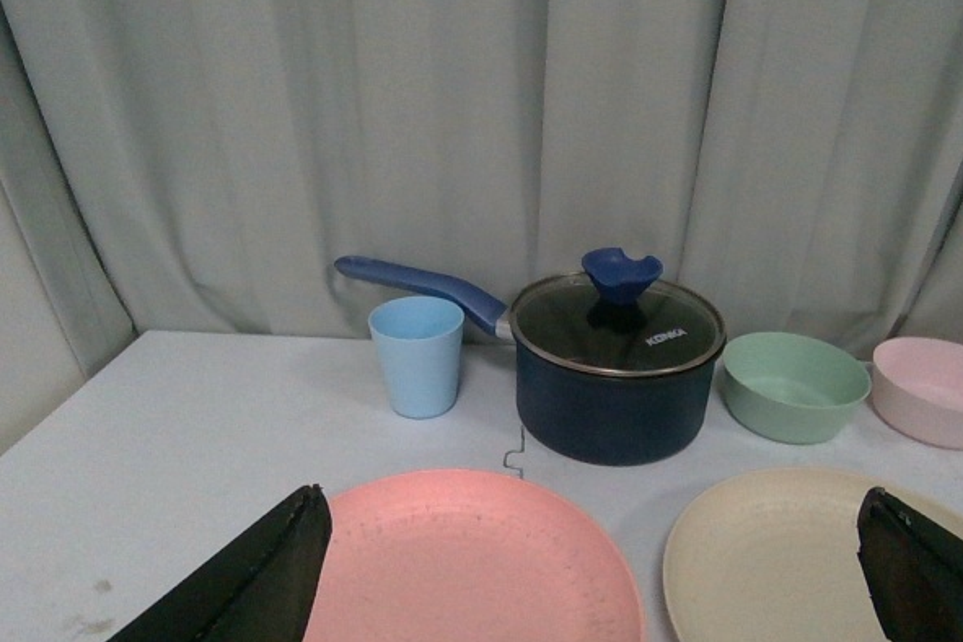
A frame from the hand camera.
> how much further forward from fingertips to the cream-beige plate at 773,618
(Unit: metres) Just the number.
0.174
> What's the left-right and up-down distance between where the gripper is pointing and the cream-beige plate at 773,618? (Unit: metres)
right by 0.139 / down by 0.254
> The blue cup — left of the gripper or not? Return a boolean.
true
> fingertips to the pink plate at 476,613 under 0.7 meters? Return a boolean.
true
